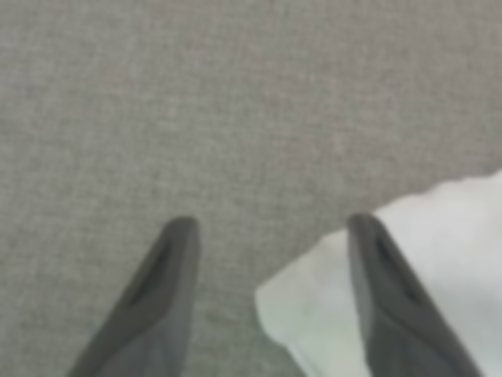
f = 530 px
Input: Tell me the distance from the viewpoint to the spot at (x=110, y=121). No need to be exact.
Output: About 0.16 metres.
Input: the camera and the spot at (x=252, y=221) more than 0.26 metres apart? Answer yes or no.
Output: no
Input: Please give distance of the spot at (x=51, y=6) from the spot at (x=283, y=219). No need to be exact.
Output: roughly 0.11 metres
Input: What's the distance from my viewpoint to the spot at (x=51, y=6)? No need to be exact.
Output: Depth: 0.18 metres.
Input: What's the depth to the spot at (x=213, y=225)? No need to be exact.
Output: Roughly 0.14 metres.
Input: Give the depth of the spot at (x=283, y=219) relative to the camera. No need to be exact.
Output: The camera is 0.14 metres from the spot at (x=283, y=219).
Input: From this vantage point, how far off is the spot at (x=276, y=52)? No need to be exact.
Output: Roughly 0.17 metres.
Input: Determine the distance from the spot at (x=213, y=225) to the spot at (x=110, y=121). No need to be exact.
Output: Estimated: 0.05 metres.
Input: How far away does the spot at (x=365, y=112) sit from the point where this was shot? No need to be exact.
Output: Approximately 0.16 metres.
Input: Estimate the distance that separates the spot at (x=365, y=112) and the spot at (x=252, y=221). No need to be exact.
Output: Around 0.05 metres, point to point.
